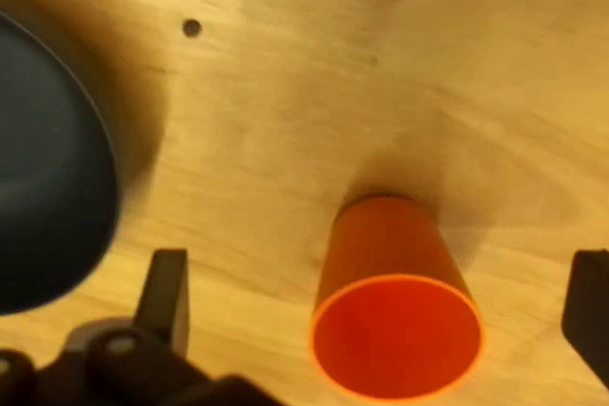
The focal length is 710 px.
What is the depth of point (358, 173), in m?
0.37
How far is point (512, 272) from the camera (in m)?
0.39
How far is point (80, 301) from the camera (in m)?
0.43
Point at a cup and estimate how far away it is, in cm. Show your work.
Position in the image: (394, 325)
Edge pixels: (340, 214), (424, 396)
Span in the image = √((424 − 340)² + (396 − 214)²) = 200 px
True span ≈ 9.8 cm
Distance from the camera = focal length × true span ÷ span in the image = 710 × 9.8 ÷ 200 = 34.8 cm
